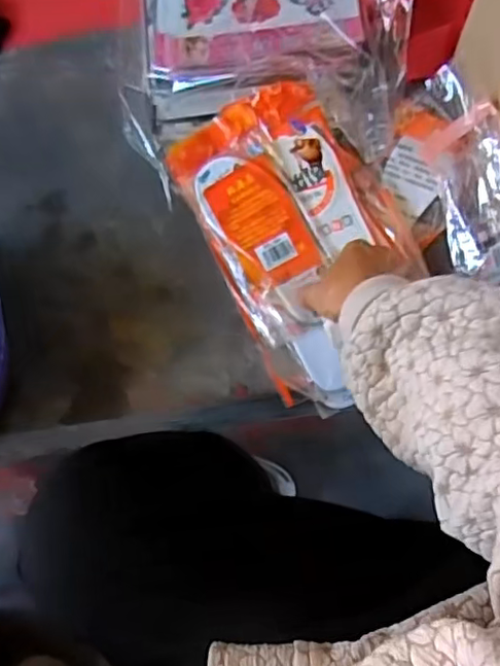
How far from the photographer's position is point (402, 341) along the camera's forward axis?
0.405m

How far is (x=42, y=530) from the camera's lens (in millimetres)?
315

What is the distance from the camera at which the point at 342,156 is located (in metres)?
0.620

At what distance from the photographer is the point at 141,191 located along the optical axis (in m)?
0.646

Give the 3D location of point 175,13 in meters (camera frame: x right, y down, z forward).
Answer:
(-0.072, -0.291, 0.644)

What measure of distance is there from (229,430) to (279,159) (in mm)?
292

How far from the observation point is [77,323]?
0.599 meters

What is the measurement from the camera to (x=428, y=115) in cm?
63.8

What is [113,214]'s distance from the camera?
644 mm

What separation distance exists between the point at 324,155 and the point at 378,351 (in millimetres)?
270

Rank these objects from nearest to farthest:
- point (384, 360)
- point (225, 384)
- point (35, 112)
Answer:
1. point (384, 360)
2. point (225, 384)
3. point (35, 112)

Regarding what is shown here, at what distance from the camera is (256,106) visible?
0.620 m

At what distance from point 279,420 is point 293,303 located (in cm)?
18.6

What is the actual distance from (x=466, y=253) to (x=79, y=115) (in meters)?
0.408

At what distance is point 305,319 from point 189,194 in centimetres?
16.8

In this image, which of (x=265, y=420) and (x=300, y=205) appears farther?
(x=265, y=420)

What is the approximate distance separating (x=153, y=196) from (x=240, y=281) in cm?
13.3

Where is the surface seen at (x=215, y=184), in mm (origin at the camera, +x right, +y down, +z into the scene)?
(-34, -134, 616)

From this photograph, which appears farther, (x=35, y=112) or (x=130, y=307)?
(x=35, y=112)

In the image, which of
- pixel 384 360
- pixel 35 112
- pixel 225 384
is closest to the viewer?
pixel 384 360

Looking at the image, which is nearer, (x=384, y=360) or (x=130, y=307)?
(x=384, y=360)

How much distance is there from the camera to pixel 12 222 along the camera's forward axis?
644mm

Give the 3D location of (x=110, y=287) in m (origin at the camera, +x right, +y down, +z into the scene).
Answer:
(-0.138, -0.040, 0.615)
